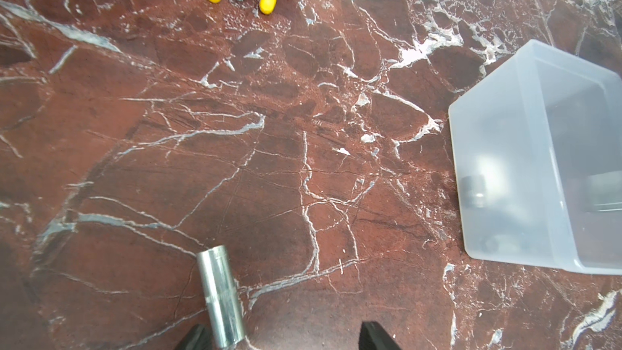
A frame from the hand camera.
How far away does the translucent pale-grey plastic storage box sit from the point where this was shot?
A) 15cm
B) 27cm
A

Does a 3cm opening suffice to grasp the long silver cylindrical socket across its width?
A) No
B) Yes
B

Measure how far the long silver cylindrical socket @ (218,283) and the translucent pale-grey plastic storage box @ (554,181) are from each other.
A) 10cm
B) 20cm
B

